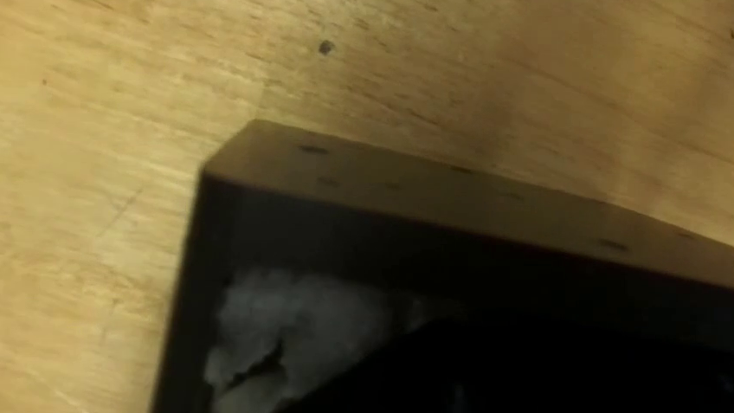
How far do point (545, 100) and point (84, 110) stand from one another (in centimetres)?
15.1

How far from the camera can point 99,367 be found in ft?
0.725

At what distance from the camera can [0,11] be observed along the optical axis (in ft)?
0.649

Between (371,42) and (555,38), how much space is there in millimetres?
65

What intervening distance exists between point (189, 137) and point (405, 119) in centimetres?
7.0

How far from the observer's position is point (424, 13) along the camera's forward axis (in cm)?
21.1

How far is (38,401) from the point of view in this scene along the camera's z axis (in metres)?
0.221

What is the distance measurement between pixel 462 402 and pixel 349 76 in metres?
0.130

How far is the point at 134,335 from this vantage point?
0.220 meters

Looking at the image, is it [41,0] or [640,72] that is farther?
[640,72]

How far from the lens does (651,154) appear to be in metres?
0.229

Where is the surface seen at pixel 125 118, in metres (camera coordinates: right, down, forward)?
(-0.075, -0.028, 0.207)

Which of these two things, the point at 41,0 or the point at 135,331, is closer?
the point at 41,0

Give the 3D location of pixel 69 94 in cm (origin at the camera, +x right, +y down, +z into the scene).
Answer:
(-9.0, -3.4, 20.4)

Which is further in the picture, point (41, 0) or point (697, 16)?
point (697, 16)

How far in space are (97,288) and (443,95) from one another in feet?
0.428

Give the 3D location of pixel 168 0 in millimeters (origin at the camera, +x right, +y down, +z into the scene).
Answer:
(-60, -63, 202)

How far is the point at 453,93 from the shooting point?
0.711 ft

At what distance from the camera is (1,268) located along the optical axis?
0.212 metres

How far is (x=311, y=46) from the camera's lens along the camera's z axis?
0.685 ft

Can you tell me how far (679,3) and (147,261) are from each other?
205mm
